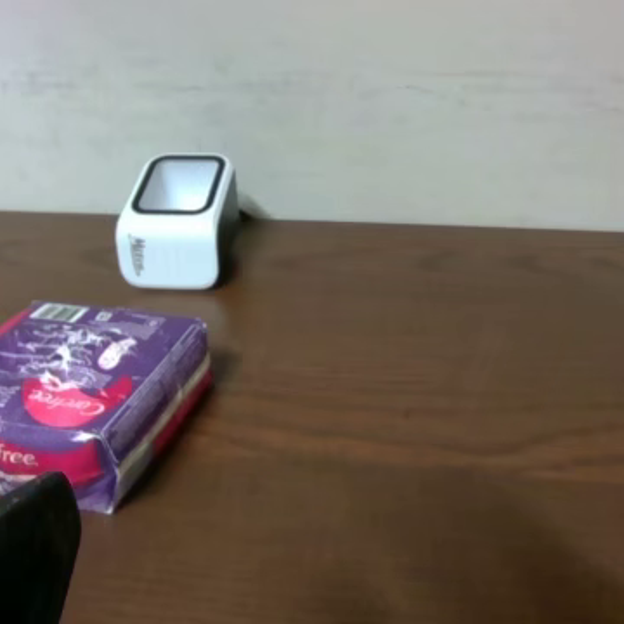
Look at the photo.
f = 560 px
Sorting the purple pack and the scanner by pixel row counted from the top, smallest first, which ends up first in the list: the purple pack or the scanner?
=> the scanner
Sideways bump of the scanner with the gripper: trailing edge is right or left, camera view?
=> right
